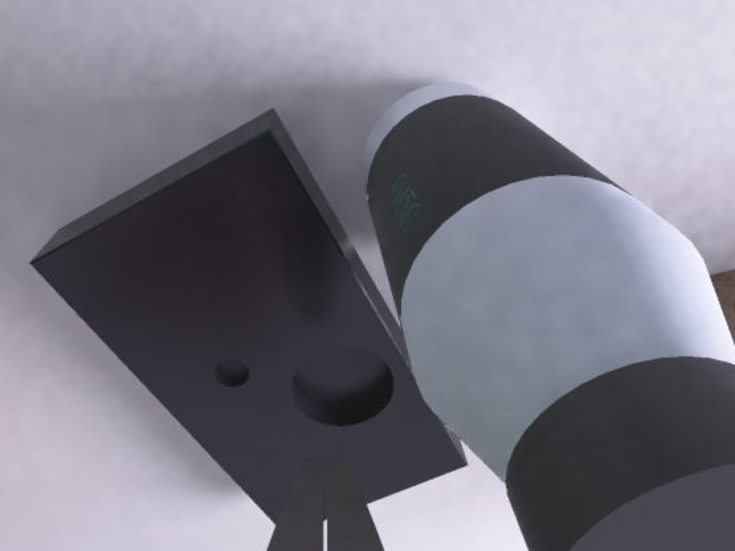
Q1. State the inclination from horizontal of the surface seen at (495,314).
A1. 69°

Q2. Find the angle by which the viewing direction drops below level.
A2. 60°

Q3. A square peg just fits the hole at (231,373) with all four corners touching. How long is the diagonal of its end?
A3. 10mm

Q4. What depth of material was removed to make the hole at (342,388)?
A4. 8mm

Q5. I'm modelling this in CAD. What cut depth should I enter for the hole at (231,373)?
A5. 3mm

